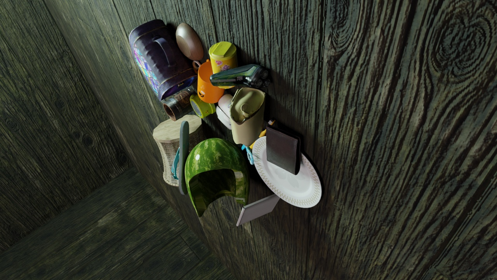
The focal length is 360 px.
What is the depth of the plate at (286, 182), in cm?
100.5
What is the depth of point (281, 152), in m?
0.906
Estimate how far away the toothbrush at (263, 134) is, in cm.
100.7
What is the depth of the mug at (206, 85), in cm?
101.0
